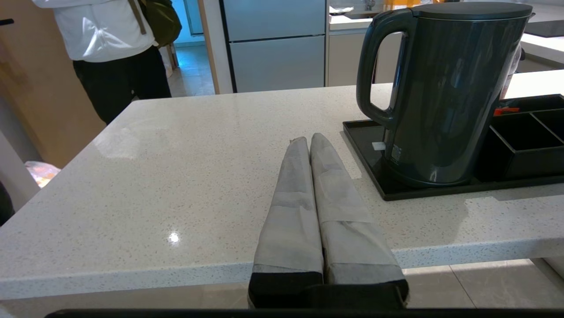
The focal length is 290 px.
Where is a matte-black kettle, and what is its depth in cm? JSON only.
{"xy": [461, 39], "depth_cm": 32.6}
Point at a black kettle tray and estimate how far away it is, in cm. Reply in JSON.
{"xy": [363, 130], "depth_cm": 61.3}
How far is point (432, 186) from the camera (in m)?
0.435
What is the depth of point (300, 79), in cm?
212.5
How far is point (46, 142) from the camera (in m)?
1.878
